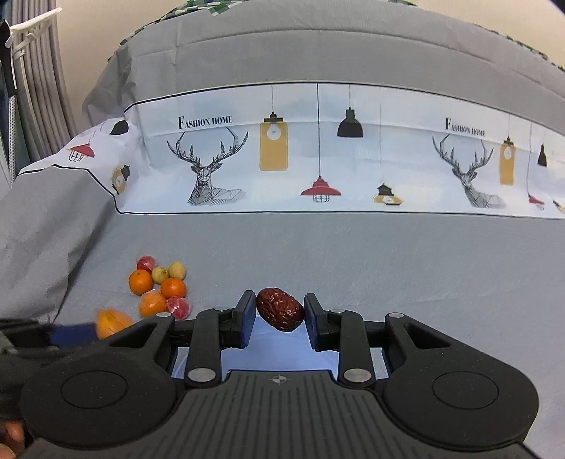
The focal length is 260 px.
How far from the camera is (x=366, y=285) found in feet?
1.13

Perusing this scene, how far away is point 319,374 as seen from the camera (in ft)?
0.19

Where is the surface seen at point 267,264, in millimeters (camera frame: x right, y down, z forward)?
(-20, 39, 388)

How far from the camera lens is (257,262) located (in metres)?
0.39

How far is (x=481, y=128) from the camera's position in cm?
46.7

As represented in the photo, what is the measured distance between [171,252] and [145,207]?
0.580ft

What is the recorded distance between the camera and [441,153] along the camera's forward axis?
0.51 meters

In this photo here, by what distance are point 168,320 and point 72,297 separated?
405 mm

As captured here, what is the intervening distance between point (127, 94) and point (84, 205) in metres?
0.33

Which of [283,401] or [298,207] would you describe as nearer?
[283,401]

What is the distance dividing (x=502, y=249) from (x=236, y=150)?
584mm

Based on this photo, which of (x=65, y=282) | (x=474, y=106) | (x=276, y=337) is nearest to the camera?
(x=276, y=337)

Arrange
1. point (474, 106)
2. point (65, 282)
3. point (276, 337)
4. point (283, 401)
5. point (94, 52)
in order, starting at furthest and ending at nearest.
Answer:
point (94, 52) → point (474, 106) → point (65, 282) → point (276, 337) → point (283, 401)

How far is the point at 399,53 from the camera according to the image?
430mm

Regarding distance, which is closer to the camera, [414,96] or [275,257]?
[275,257]

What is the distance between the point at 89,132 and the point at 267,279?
577 millimetres

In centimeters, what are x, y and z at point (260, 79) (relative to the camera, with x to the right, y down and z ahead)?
(-4.5, -33.6, 49.5)

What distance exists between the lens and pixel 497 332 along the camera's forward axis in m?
0.25

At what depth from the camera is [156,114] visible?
1.724ft

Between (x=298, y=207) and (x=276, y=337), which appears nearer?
(x=276, y=337)

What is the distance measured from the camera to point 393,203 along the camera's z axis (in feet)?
1.59

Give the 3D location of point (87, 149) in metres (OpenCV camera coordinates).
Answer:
(-0.422, -0.191, 0.437)

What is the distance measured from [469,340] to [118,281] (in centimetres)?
51.2
